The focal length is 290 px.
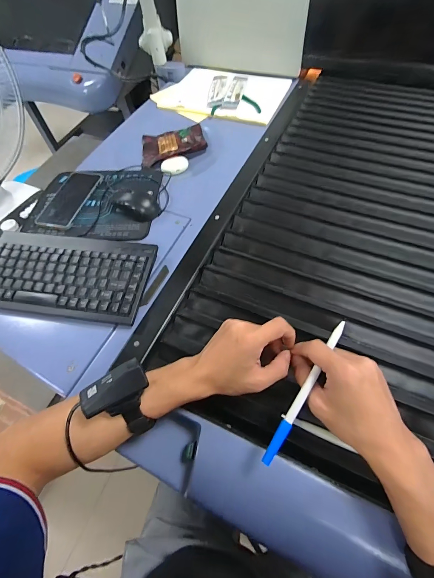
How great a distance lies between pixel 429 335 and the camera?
426 mm

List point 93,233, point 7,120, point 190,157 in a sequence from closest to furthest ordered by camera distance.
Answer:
point 93,233, point 190,157, point 7,120

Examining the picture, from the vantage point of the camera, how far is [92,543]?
1032mm

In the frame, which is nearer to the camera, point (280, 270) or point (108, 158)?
point (280, 270)

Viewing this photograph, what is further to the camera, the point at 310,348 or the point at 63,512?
the point at 63,512

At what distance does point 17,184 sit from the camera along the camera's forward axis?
1.092 metres

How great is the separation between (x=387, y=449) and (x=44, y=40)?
2066 millimetres

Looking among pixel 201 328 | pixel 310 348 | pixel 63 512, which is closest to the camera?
pixel 310 348

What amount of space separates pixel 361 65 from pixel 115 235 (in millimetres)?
778

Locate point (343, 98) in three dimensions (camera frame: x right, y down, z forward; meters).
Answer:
(0.334, -0.504, 0.763)

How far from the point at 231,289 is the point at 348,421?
0.258 metres

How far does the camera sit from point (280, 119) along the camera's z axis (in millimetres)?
712

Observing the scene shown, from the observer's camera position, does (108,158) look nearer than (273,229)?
No

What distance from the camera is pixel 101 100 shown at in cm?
139.8

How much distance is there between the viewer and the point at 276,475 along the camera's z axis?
332mm

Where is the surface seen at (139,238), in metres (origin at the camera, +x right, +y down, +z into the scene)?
(-0.144, -0.095, 0.536)

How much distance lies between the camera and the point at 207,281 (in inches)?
19.15

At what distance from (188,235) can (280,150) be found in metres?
0.324

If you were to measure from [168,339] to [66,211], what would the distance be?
14.08 inches

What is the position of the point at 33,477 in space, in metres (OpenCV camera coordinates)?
(-0.187, 0.193, 0.295)

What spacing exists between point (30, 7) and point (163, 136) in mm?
1503

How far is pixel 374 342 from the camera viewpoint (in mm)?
432

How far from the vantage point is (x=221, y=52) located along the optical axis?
86.5cm
